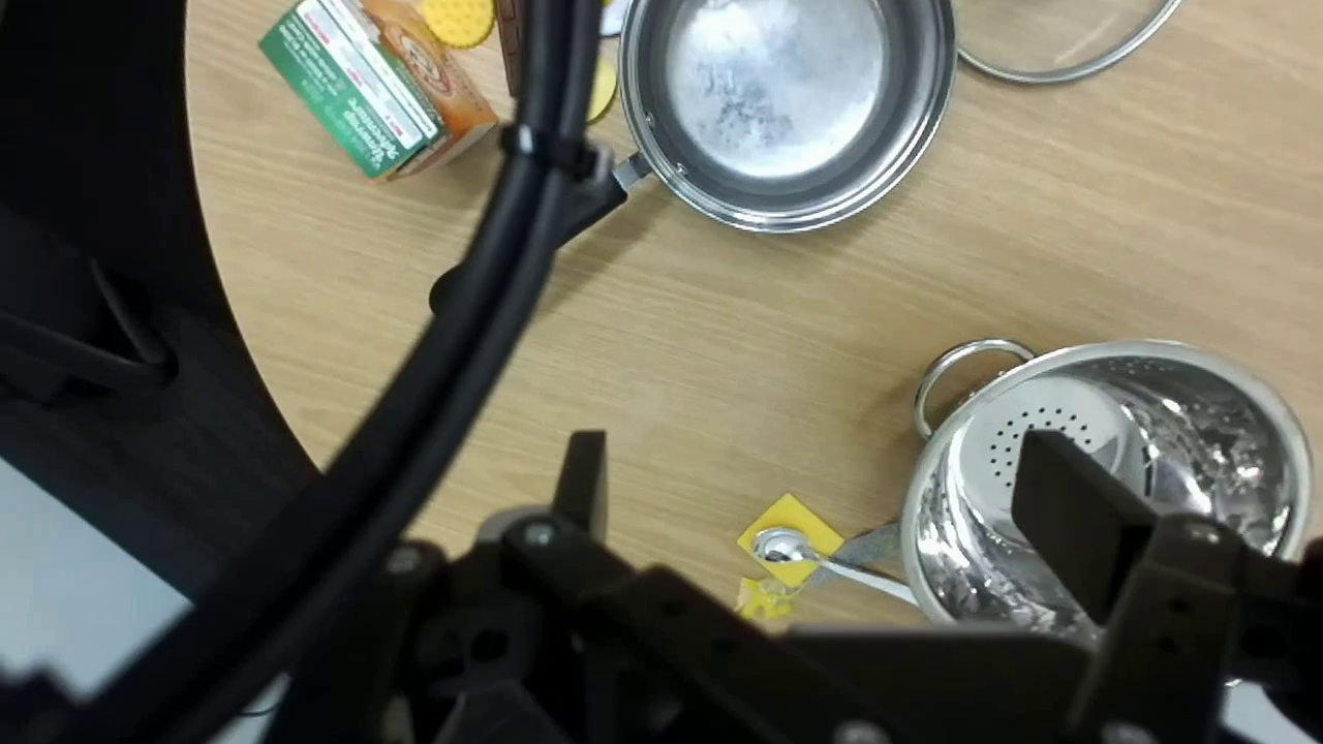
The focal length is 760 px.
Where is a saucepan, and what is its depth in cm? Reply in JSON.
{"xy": [780, 87], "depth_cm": 49.1}
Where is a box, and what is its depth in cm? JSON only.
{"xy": [377, 87], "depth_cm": 39.8}
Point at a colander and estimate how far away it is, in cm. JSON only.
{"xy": [1199, 413], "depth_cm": 48.6}
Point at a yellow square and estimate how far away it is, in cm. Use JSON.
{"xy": [791, 509], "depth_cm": 60.0}
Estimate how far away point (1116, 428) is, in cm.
54.4
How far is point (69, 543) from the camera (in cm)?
145.7
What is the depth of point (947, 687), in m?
0.088
